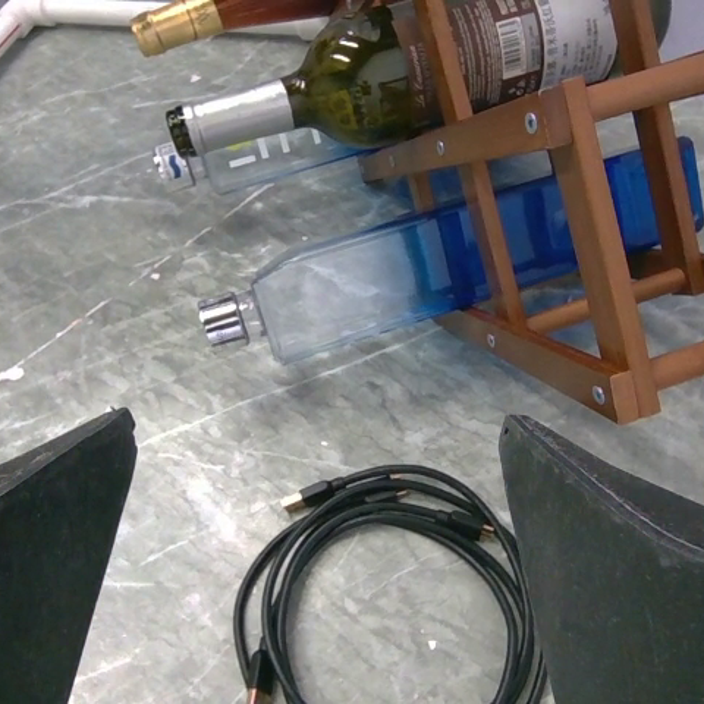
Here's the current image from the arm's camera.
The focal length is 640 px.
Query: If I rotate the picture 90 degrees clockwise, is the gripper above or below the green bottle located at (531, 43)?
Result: above
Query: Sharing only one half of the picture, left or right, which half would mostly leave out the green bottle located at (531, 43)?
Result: left
